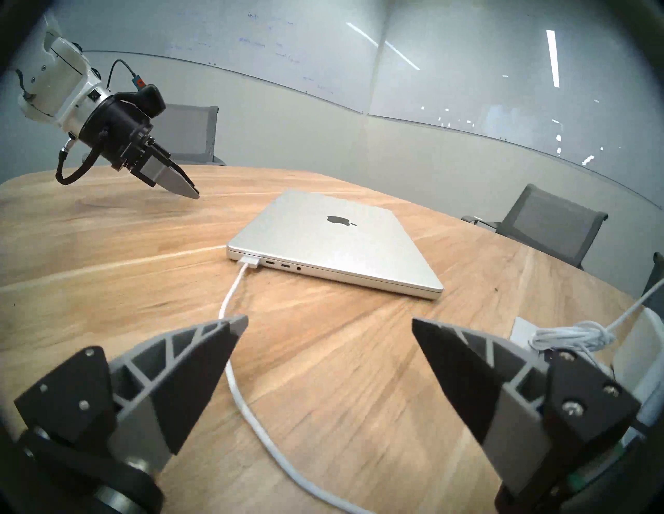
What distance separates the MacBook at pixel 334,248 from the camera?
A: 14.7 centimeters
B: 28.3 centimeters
B
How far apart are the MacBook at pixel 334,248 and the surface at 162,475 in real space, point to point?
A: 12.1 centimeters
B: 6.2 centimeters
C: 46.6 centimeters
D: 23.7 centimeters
D
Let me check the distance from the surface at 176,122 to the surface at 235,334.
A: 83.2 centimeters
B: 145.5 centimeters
B
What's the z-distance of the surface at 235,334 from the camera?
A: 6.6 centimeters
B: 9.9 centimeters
B
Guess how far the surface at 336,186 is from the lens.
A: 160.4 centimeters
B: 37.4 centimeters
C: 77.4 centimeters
C
